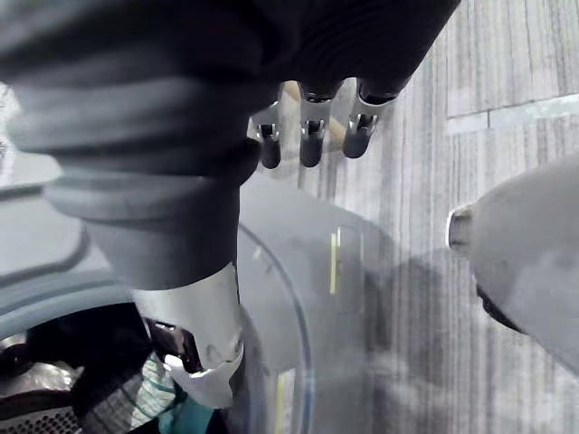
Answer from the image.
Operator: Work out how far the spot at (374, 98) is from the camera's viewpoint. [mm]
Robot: 107mm
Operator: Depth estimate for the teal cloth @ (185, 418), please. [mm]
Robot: 289mm
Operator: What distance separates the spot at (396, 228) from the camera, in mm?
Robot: 499mm
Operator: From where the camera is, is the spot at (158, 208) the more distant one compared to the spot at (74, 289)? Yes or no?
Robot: no
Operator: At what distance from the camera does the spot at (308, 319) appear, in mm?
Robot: 362mm
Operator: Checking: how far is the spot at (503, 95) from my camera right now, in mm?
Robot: 435mm
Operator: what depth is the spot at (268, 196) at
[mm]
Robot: 314mm
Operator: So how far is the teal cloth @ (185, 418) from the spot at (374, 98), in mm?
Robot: 341mm
